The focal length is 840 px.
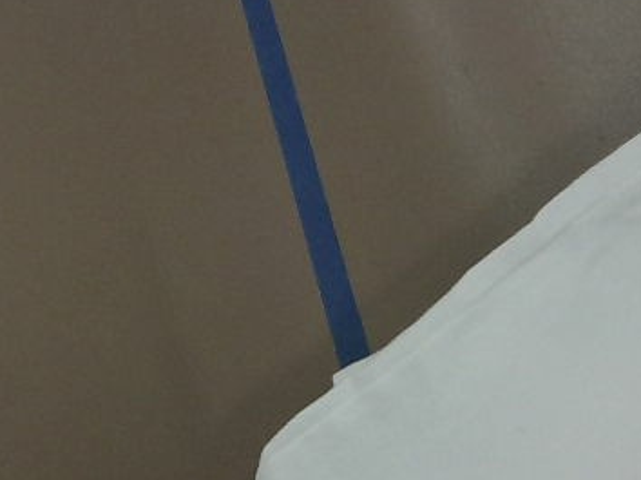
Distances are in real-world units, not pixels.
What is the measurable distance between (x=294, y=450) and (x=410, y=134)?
111 millimetres

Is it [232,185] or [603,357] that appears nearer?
[603,357]

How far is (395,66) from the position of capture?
29.7cm

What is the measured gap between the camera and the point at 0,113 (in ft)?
0.964

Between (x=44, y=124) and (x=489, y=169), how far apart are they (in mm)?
155

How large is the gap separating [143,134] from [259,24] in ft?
0.192

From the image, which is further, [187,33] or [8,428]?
[187,33]

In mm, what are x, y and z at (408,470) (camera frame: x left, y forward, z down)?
(-26, 252, 68)

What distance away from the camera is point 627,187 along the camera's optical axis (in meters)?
0.279

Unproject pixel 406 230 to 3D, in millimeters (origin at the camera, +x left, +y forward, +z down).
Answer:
(-28, 278, -3)

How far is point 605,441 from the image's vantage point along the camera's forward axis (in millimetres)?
254

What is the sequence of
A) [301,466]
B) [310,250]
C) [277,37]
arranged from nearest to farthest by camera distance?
1. [301,466]
2. [310,250]
3. [277,37]

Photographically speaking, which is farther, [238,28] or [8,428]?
[238,28]

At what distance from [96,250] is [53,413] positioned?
0.180ft

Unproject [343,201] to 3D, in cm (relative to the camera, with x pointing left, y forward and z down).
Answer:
(-0.7, 28.1, -1.3)

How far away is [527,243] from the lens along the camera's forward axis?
273mm

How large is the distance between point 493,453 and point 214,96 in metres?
0.149

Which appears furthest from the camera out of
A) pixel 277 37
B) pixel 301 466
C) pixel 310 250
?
pixel 277 37

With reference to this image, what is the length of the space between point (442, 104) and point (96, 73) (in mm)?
123

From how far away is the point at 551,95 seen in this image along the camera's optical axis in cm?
29.2

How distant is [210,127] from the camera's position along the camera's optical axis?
291 mm

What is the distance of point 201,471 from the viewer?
254 millimetres

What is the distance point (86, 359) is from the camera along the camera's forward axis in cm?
26.5
